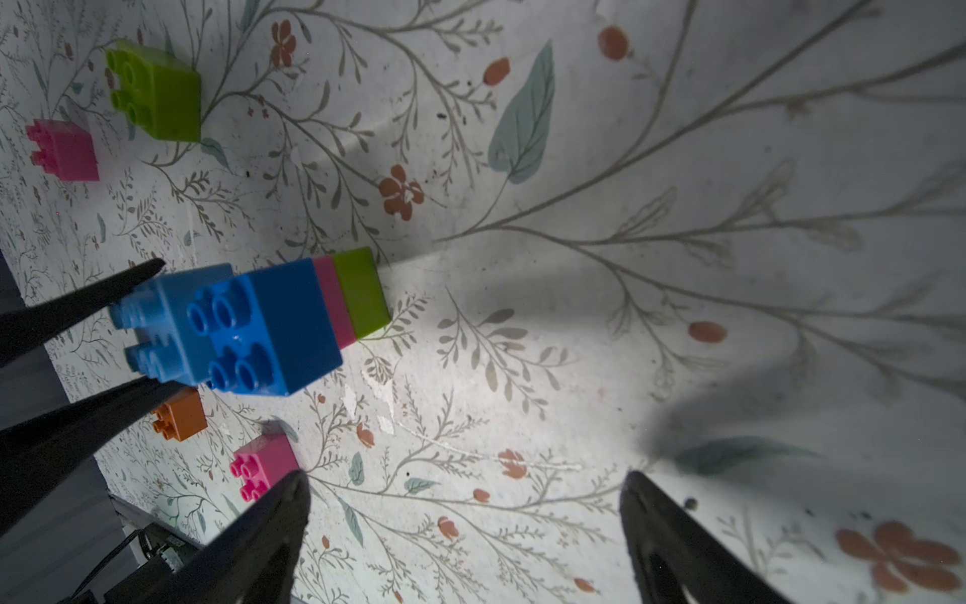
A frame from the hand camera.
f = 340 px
Which direction, left or right, would a camera pan that heads toward the blue square lego brick @ x=172, y=355? -> left
Which border of the frame, right or left, lies furthest from the lime green plastic brick @ x=159, y=95? -> right
Which way, left or right, should the robot turn its wrist to bring the lime green plastic brick @ x=159, y=95 to the middle of the picture? -> left
